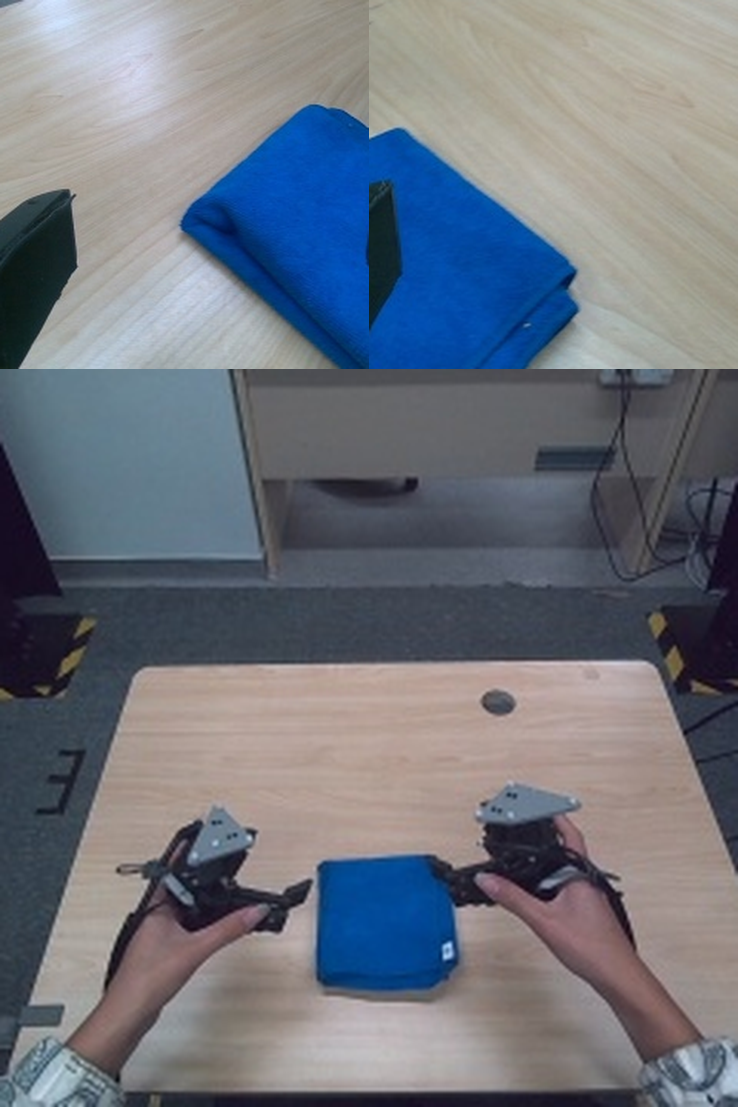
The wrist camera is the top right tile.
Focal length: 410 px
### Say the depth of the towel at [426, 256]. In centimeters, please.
Depth: 18.8 centimeters.

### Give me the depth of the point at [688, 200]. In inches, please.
It's about 9.5 inches away.

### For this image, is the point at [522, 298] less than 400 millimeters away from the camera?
yep

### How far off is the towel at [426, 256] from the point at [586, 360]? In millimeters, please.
It's about 86 millimeters.

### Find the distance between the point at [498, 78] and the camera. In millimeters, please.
Somewhere near 300 millimeters.

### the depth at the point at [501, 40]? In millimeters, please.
About 329 millimeters.

